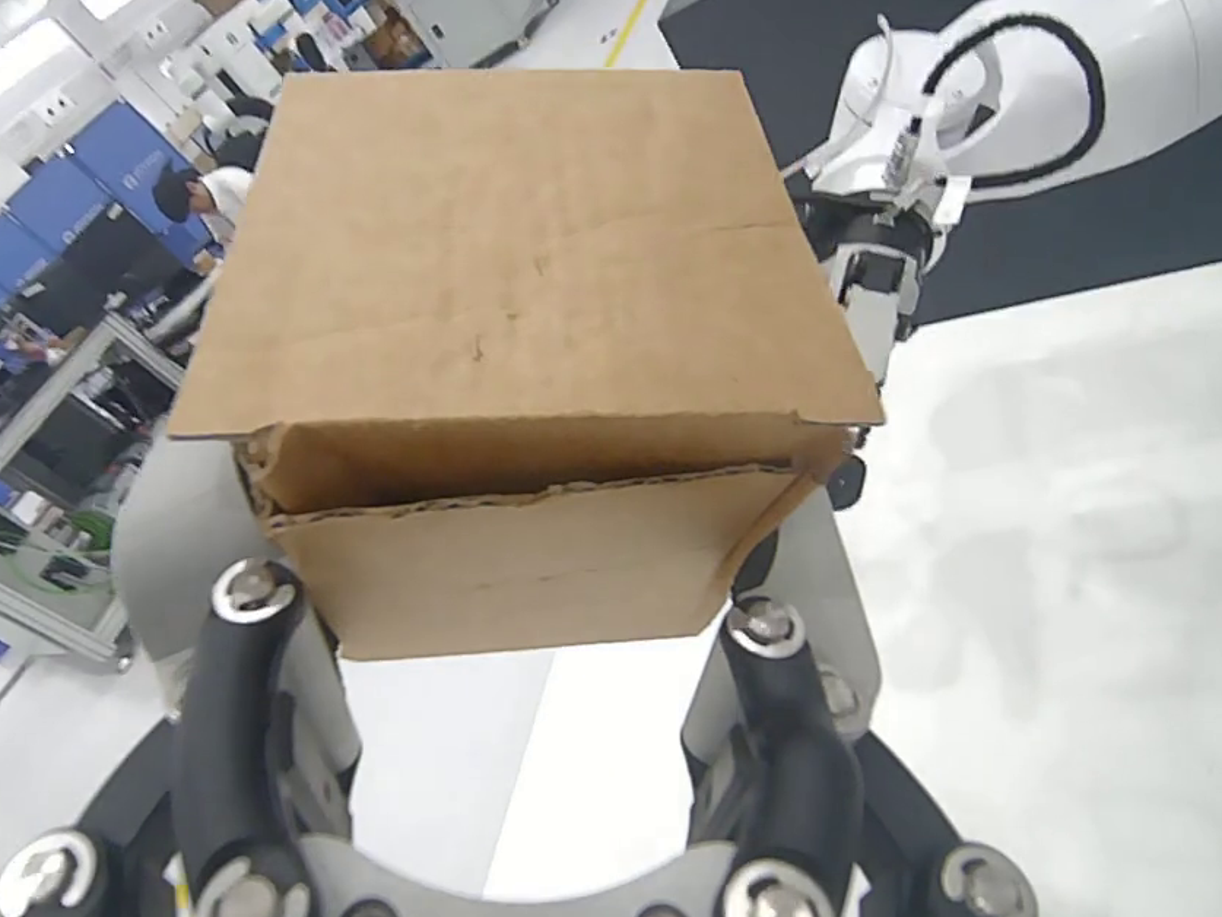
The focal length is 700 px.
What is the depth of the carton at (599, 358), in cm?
8.8
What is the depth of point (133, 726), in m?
2.462
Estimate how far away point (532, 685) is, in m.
1.579
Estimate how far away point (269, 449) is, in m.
0.084
